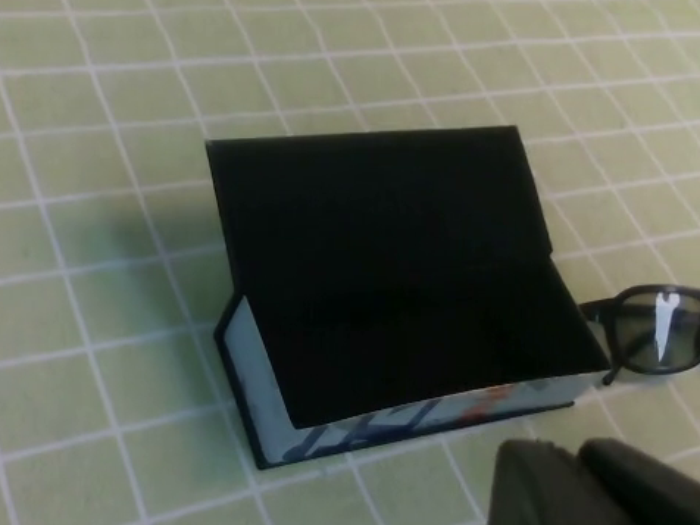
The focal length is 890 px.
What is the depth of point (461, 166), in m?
0.406
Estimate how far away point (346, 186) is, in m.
0.385
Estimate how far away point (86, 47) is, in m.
0.470
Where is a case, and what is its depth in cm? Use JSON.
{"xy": [396, 269], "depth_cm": 38.0}
